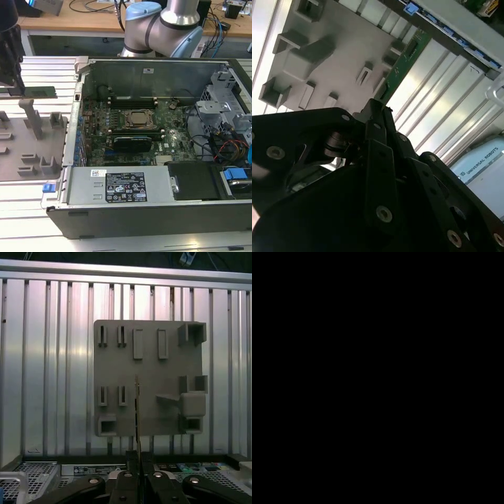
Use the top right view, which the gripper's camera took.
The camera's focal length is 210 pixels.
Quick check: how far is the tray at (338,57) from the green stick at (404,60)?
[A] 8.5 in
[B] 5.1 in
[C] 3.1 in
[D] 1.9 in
[A] 8.5 in
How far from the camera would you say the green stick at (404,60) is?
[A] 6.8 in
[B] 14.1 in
[A] 6.8 in
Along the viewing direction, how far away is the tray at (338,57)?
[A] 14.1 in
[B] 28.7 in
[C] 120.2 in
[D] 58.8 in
[A] 14.1 in
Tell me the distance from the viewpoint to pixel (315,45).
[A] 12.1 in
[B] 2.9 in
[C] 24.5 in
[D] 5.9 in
[A] 12.1 in
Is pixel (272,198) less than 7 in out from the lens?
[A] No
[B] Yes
[B] Yes
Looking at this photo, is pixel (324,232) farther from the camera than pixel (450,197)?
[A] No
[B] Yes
[A] No
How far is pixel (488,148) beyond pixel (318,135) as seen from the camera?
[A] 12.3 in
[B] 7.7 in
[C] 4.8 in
[A] 12.3 in
